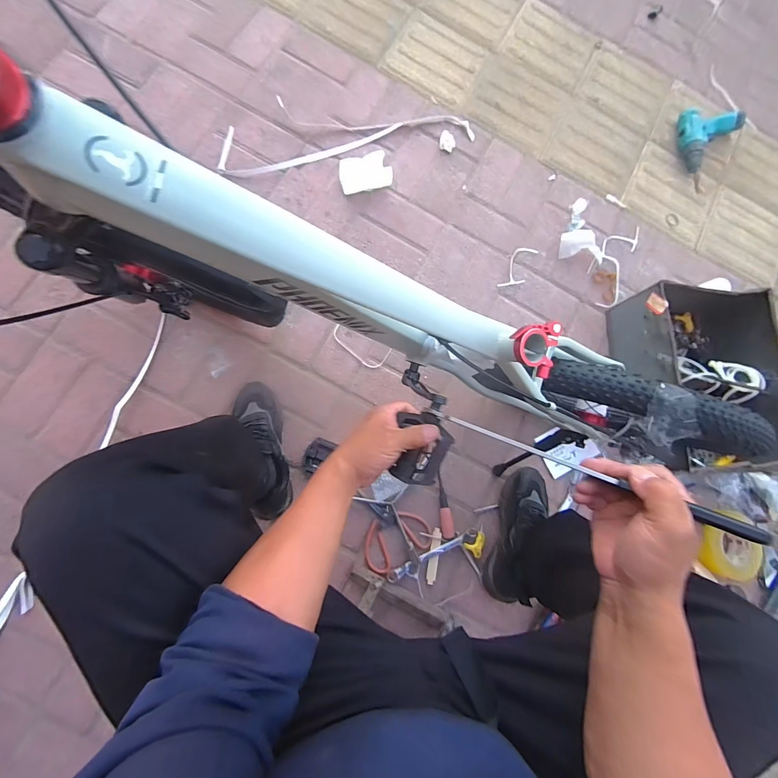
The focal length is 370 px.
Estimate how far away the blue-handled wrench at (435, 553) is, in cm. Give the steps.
Edges: (393, 580), (481, 533)
Real size across the view ≈ 21.7 cm
Size in the image = √((481 − 393)² + (580 − 533)²) = 100 px
Distance = focal length × real size / size in the image = 370 × 21.7 / 100 = 80.3 cm
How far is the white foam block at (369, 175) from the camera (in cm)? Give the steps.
Edges: (339, 180), (392, 167)
Real size across the view ≈ 13.5 cm
Size in the image = √((392 − 339)² + (180 − 167)²) = 55 px
Distance = focal length × real size / size in the image = 370 × 13.5 / 55 = 90.8 cm
